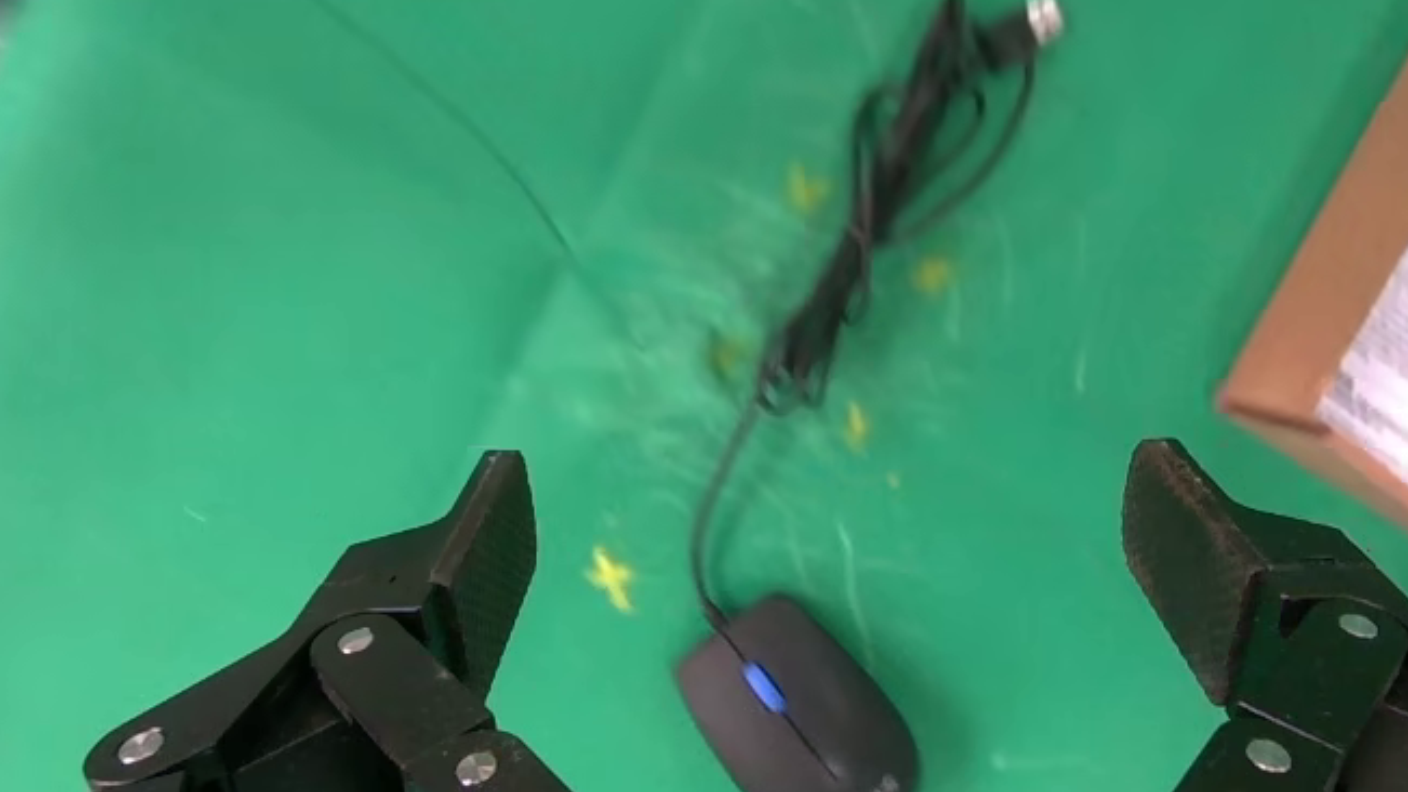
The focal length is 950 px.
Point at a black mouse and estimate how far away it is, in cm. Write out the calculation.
Location: (803, 726)
Opposite edges: (737, 782), (865, 675)
Size in the image = √((865 - 737)² + (782 - 675)²) = 167 px
Real size ≈ 5.6 cm
Distance = focal length · real size / size in the image = 950 · 5.6 / 167 = 31.9 cm
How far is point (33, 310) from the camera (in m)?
0.237
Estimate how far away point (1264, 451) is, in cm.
36.8
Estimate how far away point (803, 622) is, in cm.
31.8
